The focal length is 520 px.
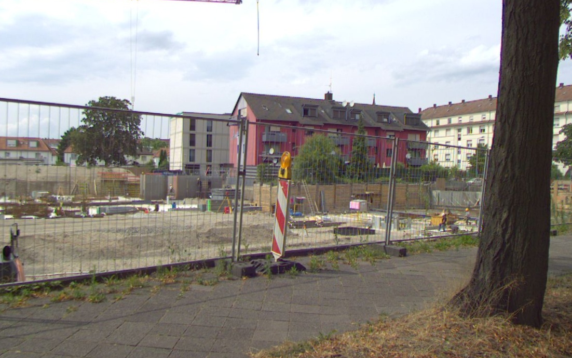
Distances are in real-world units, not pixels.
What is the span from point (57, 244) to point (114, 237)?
3.37 m

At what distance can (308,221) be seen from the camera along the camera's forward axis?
47307mm

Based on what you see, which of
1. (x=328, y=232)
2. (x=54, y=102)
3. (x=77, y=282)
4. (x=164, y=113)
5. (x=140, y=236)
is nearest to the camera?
(x=54, y=102)

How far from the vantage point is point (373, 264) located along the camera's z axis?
7881 mm

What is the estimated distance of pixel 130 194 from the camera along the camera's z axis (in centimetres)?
6873

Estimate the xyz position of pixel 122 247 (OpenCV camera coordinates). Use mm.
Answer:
(-8714, 3503, 26768)

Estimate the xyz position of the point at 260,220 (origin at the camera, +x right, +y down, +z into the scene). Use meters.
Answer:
(-1.83, 2.83, 36.16)

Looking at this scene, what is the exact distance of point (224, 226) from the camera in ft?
110

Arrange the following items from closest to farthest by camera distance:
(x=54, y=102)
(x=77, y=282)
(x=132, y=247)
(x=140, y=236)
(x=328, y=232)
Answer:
(x=54, y=102) < (x=77, y=282) < (x=132, y=247) < (x=140, y=236) < (x=328, y=232)

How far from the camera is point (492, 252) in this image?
4896 mm

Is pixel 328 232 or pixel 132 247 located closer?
pixel 132 247

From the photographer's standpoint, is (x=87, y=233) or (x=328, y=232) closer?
(x=87, y=233)

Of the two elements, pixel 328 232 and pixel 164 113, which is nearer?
pixel 164 113

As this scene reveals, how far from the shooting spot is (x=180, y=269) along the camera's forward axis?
2327cm

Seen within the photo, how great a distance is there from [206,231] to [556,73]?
28.6 m

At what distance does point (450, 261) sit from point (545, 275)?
1.41 m

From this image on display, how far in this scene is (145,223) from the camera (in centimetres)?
3191

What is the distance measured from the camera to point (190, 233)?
103ft

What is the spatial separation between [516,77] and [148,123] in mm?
3886

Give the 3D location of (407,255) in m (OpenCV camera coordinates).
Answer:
(2.05, 1.26, 8.96)

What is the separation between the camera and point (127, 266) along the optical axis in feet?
76.9

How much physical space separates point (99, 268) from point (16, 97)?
62.5 ft

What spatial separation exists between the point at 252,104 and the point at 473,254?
74024mm
